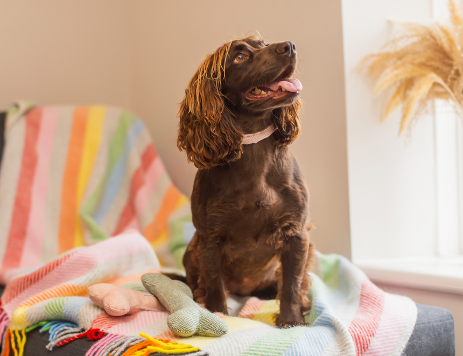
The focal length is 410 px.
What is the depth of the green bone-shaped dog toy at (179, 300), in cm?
94.5
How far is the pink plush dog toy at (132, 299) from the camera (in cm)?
107.6
